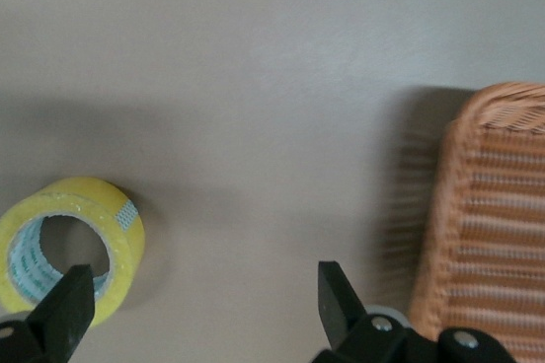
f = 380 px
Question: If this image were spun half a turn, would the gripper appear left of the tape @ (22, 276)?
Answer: Yes.

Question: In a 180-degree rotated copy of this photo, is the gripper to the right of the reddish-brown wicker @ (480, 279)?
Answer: Yes.

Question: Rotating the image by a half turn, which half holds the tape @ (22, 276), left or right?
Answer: Right.

